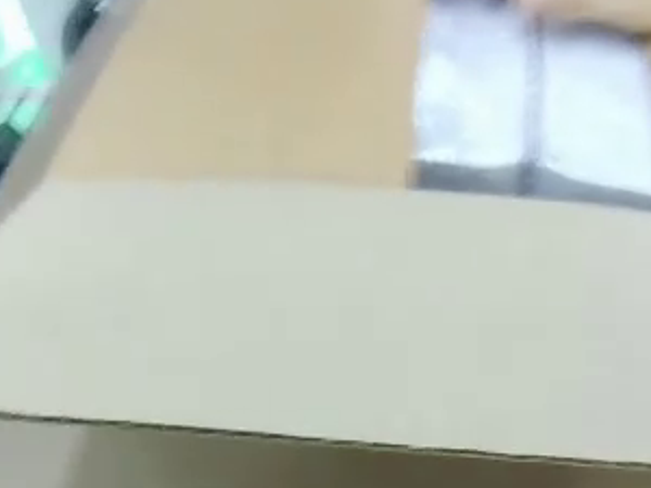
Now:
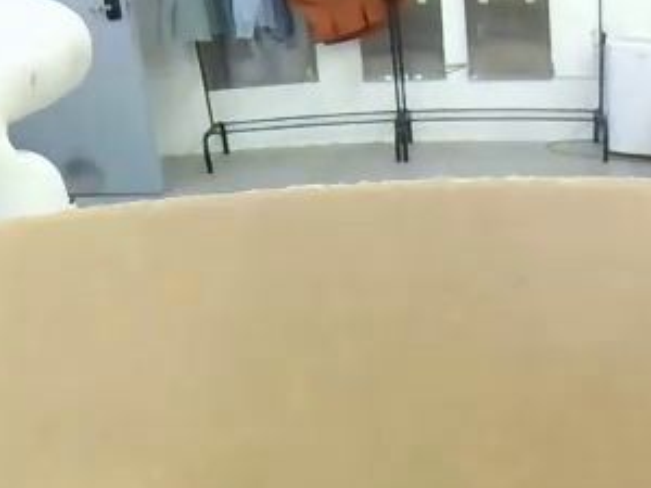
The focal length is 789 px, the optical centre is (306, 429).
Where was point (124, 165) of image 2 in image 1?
out of view
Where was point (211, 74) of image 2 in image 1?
out of view
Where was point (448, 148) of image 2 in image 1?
out of view
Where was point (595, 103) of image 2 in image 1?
out of view
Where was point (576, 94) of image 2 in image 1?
out of view
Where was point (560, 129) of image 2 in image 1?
out of view
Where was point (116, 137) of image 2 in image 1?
out of view
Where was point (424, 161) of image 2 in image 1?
out of view
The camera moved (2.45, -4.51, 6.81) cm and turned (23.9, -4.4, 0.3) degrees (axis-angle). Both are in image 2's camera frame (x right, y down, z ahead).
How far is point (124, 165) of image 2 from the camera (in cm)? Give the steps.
In image 1: out of view, so can't triangulate
Estimated depth ≈ 380.4 cm
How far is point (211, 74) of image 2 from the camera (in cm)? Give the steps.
In image 1: out of view, so can't triangulate
Estimated depth ≈ 395.2 cm
